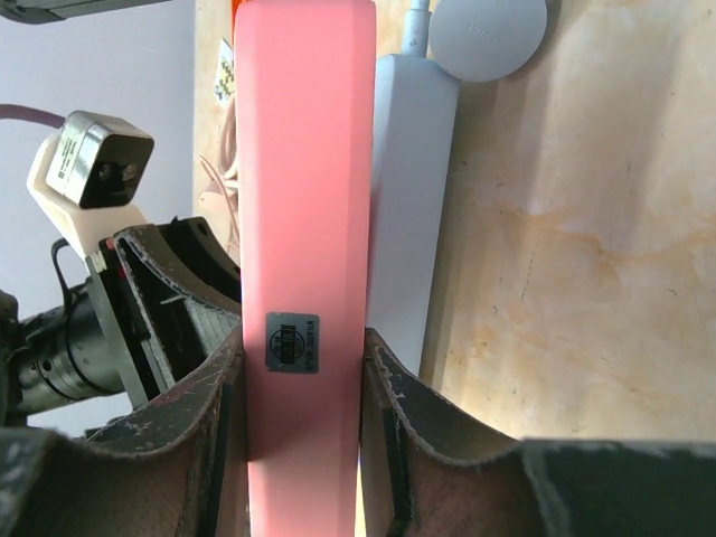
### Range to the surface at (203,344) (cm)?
The surface at (203,344) appears at a camera distance of 22.2 centimetres.

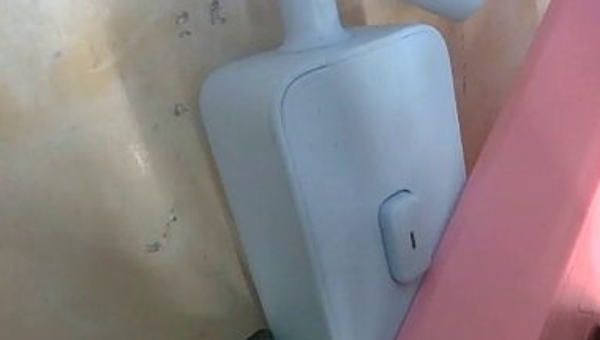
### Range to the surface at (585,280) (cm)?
The surface at (585,280) appears at a camera distance of 12.2 centimetres.

